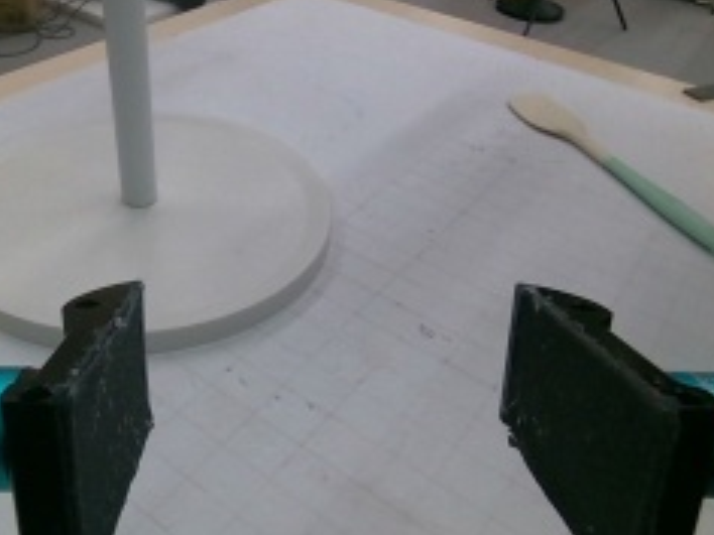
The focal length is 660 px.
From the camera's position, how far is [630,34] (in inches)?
107.07

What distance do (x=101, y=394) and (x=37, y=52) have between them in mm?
2223

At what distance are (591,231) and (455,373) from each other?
0.156 metres

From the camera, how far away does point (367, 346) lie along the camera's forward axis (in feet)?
0.983

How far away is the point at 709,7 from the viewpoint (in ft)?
10.204

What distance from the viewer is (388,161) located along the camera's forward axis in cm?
43.5

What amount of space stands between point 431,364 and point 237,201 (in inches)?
5.48

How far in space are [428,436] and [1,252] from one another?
214 mm

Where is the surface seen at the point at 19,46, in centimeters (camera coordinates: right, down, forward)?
(-107.1, -70.6, 198.6)

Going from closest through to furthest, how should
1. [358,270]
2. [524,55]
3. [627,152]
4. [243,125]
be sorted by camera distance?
[358,270], [243,125], [627,152], [524,55]

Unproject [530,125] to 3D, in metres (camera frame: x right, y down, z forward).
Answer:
(0.123, -0.103, 0.504)

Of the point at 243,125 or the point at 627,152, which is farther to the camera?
the point at 627,152

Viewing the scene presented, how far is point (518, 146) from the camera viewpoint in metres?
0.476

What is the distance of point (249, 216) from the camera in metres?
0.347

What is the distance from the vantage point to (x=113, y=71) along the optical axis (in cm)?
29.6

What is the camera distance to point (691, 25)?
113.90 inches

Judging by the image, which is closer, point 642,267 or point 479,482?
point 479,482

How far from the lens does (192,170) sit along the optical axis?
1.224 ft

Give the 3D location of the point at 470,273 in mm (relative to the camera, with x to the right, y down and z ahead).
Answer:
(57, 4, 353)

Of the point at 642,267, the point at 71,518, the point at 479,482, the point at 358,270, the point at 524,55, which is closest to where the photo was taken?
the point at 71,518

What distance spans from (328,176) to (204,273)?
131 mm

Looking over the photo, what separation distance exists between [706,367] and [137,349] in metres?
0.298

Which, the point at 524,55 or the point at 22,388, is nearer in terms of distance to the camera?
the point at 22,388
